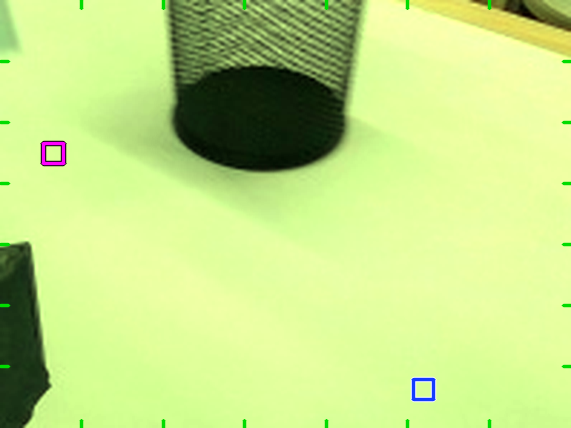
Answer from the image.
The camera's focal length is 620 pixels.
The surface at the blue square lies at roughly nineteen centimetres from the camera.
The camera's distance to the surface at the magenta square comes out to twenty-seven centimetres.
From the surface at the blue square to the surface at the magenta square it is eighteen centimetres.
